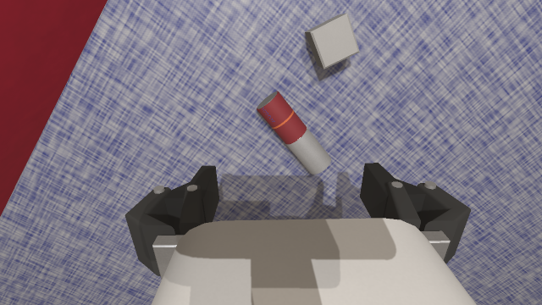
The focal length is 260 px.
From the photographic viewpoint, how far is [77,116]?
8.06 inches

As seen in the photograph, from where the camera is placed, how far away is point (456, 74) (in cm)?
20.2

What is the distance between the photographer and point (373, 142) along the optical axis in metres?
0.22

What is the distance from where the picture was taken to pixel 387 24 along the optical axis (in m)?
0.18

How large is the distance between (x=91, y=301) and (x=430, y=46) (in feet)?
1.34

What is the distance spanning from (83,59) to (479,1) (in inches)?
10.99

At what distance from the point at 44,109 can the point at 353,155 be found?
45.36 inches

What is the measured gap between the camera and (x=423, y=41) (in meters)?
0.19

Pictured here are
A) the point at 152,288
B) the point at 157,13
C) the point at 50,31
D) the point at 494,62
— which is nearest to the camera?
the point at 157,13

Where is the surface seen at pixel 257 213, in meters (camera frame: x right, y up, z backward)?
(-0.012, -0.057, -0.249)

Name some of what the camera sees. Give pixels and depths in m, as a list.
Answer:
- battery (294,133): 0.195 m
- block (333,41): 0.166 m

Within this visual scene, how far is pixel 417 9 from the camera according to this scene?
182 millimetres

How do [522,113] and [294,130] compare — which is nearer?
[294,130]

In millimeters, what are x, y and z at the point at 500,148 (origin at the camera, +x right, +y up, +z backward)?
(200, 3, -230)

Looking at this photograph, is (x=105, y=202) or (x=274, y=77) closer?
(x=274, y=77)

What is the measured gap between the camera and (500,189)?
24.8 cm

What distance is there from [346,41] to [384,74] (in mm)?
51

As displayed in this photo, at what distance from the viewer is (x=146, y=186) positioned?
23.3 centimetres
